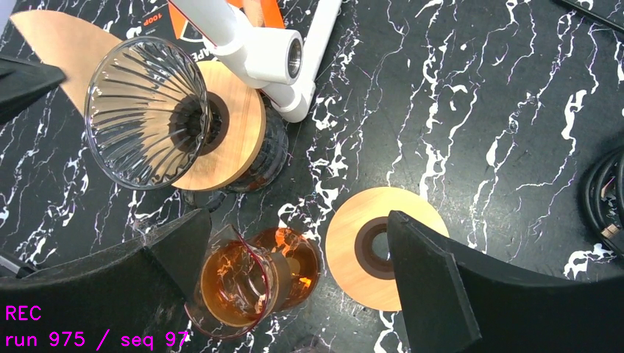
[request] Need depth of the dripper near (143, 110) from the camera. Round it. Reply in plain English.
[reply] The dripper near (143, 110) appears at a camera distance of 0.28m.
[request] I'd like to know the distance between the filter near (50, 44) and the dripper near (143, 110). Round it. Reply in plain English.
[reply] The real-world distance between the filter near (50, 44) and the dripper near (143, 110) is approximately 0.11m.
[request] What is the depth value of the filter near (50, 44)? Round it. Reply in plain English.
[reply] Along the camera's viewing axis, the filter near (50, 44) is 0.28m out.
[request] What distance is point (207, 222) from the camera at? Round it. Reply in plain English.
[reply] Point (207, 222) lies at roughly 0.15m from the camera.
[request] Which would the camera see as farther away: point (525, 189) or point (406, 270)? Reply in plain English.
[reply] Comparing point (406, 270) and point (525, 189), the more distant object is point (525, 189).
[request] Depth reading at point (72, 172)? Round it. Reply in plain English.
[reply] The distance between the lens and point (72, 172) is 0.45m.
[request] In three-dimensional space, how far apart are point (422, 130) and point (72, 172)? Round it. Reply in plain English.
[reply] The straight-line distance between point (422, 130) and point (72, 172) is 0.47m.
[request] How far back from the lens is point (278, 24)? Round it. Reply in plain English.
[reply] Point (278, 24) lies at roughly 0.35m from the camera.
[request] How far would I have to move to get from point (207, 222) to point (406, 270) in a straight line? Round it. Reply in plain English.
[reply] From point (207, 222) to point (406, 270) it is 0.09m.
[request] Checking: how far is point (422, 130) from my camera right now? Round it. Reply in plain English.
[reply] Point (422, 130) has a depth from the camera of 0.34m.
